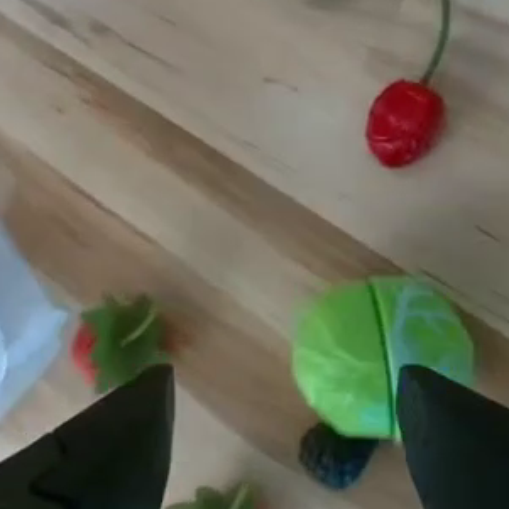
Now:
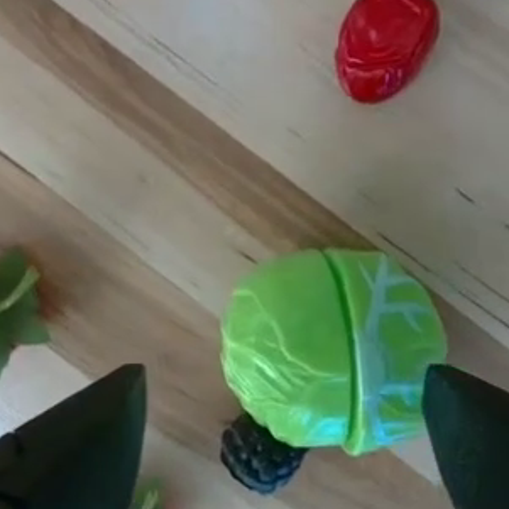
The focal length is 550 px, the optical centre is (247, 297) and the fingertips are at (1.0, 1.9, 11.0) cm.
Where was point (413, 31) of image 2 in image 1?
[419, 113]
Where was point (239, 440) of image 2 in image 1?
[313, 444]
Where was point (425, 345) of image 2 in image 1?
[447, 345]
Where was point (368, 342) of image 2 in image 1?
[397, 339]
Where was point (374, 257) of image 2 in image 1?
[404, 279]
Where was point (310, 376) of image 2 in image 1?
[354, 366]
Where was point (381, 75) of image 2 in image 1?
[401, 146]
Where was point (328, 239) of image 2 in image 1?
[375, 272]
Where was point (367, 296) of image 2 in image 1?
[395, 306]
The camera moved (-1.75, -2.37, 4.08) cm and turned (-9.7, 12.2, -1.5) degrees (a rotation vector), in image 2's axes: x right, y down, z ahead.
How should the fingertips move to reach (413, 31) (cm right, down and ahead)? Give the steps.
Match in image 1: (419, 113)
Lens distortion: small
Without the rotation = (419, 113) rotated by (9.7, -12.2, 1.5) degrees = (310, 16)
Parallax in x = 310 - 413 = -103 px
Pixels from centre = 310 - 247 = 63 px
Depth = (focal length * move right - pixels from centre * move ahead) / parallax = (550 * (-1.75) - 63 * 4.08) / (-103) = (-962.5 - 257.04) / (-103) = -1219.54 / (-103) = 11.8 cm
Right of the camera = (x - centre x) * depth / focal length = (413 - 247) * 11.8 / 550 = 3.6 cm
Down from the camera = (y - centre y) * depth / focal length = (31 - 297) * 11.8 / 550 = -5.7 cm
From the fingertips = (right, down, depth) - fingertips = (3.6, -5.7, 11.8) - (1.0, 1.9, 11.0) = (2.6, -7.6, 0.8) cm
Between the fingers? no
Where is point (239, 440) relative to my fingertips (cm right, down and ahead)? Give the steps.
Match in image 1: (313, 444)
Lens distortion: small
Without the rotation = (313, 444) rotated by (9.7, -12.2, 1.5) degrees = (192, 347)
Parallax in y = 347 - 440 = -93 px
Pixels from centre = 347 - 297 = 50 px
Depth = (focal length * move down - pixels from centre * move ahead) / parallax = (550 * (-2.37) - 50 * 4.08) / (-93) = (-1303.5 - 204) / (-93) = -1507.5 / (-93) = 16.2 cm
Right of the camera = (x - centre x) * depth / focal length = (239 - 247) * 16.2 / 550 = -0.2 cm
Down from the camera = (y - centre y) * depth / focal length = (440 - 297) * 16.2 / 550 = 4.2 cm
From the fingertips = (right, down, depth) - fingertips = (-0.2, 4.2, 16.2) - (1.0, 1.9, 11.0) = (-1.2, 2.3, 5.2) cm
Between the fingers? no
